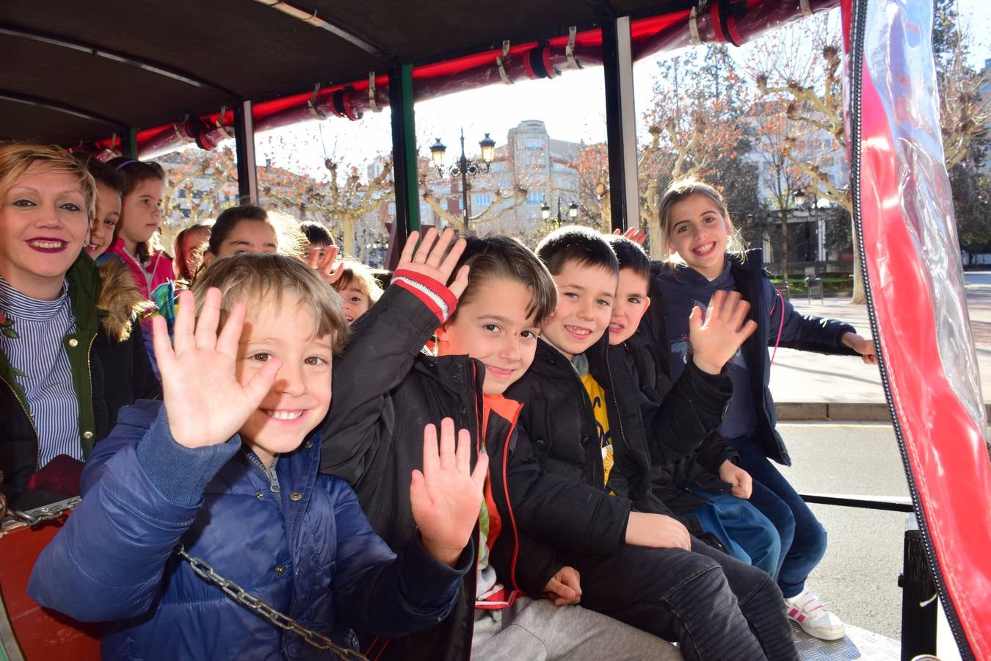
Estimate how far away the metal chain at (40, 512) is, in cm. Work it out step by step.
Endpoints: (10, 516), (80, 499)
True span ~ 11.7 cm
Span in pixels = sqrt((80 - 10)**2 + (516 - 499)**2) = 72 px
Focal length ~ 730 px
Distance from the camera = focal length * true span / span in pixels = 730 * 11.7 / 72 = 118.6 cm
